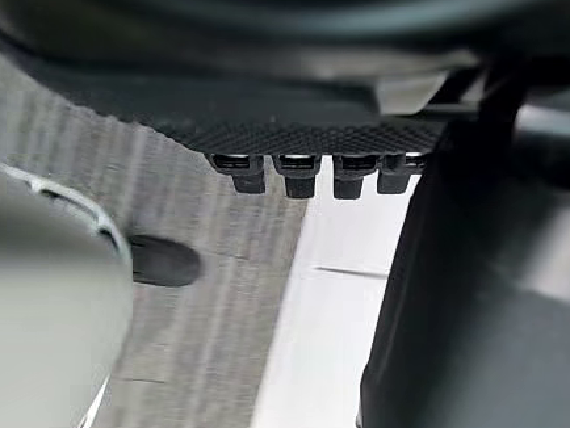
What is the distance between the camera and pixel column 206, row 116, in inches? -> Depth: 2.7 inches.
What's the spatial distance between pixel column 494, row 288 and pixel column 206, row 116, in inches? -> Around 2.0 inches, point to point.
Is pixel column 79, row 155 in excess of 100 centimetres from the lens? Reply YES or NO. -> NO.
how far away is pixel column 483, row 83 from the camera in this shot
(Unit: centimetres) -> It's about 5.4 centimetres away.
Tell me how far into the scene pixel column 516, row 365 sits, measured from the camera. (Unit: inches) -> Maybe 1.7 inches.
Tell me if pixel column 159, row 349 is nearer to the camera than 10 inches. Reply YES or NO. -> NO.
